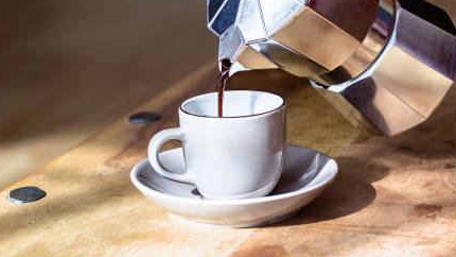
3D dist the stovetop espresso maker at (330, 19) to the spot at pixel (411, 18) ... 3.2 inches
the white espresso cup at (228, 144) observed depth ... 31.6 inches
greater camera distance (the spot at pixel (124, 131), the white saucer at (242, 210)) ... The spot at pixel (124, 131)
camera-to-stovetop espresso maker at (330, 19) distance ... 32.3 inches
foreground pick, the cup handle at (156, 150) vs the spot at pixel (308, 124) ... The cup handle at (156, 150)
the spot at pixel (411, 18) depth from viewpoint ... 34.8 inches
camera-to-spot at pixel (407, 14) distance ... 34.7 inches
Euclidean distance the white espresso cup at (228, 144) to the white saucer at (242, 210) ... 1.5 inches
